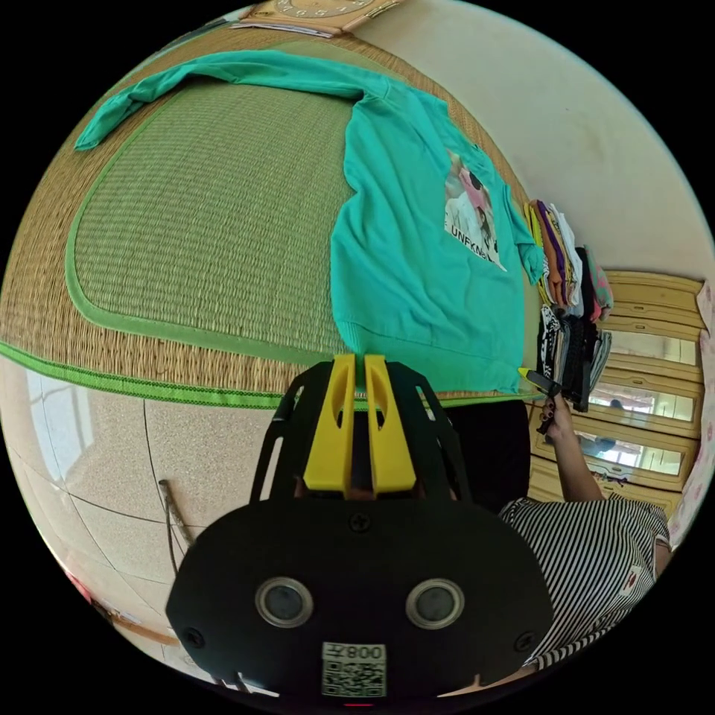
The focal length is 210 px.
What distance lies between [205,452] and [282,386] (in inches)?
31.03

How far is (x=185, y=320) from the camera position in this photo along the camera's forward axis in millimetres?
140

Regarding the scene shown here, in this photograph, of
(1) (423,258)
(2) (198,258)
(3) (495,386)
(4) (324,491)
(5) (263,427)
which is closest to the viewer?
(4) (324,491)

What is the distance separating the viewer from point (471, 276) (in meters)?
0.35

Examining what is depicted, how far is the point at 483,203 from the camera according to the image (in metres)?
0.40

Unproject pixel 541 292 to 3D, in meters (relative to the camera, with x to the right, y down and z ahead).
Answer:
(0.884, -0.351, 0.768)

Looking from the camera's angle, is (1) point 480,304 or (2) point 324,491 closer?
(2) point 324,491

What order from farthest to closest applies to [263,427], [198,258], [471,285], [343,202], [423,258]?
[263,427] > [471,285] > [423,258] > [343,202] > [198,258]

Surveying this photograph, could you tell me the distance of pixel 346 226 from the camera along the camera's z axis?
0.21 metres

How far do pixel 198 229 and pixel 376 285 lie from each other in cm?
20.0

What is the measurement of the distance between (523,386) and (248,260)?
2.701 feet

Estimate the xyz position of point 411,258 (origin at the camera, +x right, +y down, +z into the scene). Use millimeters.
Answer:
(67, -143, 260)

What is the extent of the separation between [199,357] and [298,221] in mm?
168

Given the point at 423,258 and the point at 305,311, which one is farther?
the point at 423,258

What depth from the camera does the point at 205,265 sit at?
0.14 metres

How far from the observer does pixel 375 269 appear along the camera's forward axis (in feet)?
0.74

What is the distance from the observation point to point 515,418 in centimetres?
55.7

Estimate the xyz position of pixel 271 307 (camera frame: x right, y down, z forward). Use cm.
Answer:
(-8.6, -5.3, 18.3)

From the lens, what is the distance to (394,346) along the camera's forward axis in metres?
0.25

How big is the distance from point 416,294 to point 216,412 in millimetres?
798

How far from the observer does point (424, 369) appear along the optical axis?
0.28m

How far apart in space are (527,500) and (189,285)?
86.9 cm

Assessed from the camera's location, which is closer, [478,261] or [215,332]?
[215,332]
